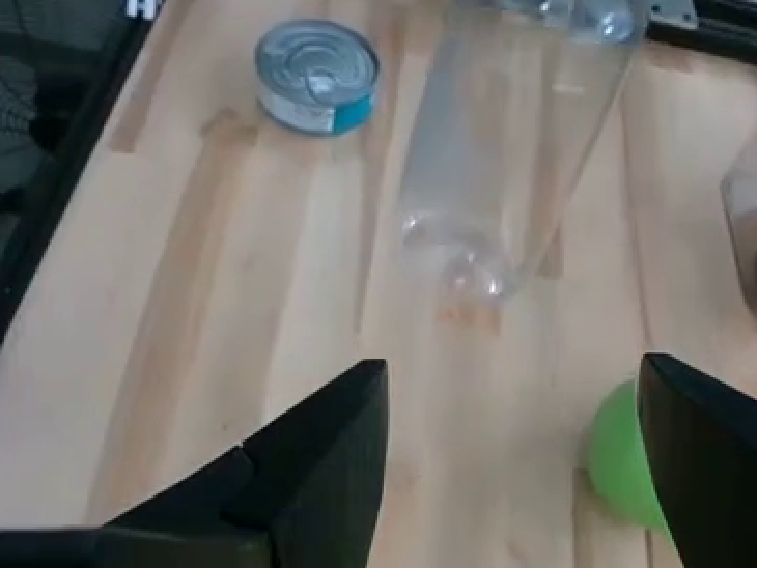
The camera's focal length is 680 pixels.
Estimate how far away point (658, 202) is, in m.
0.518
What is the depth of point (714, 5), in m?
0.647
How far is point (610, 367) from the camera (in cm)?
43.1
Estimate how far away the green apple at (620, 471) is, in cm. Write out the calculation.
Real span ≈ 6.4 cm
Opposite edges: (605, 400), (632, 522)
Apparent span = √((632 − 605)² + (522 − 400)²) = 125 px
Depth = focal length × real span ÷ apparent span = 680 × 6.4 ÷ 125 = 34.8 cm
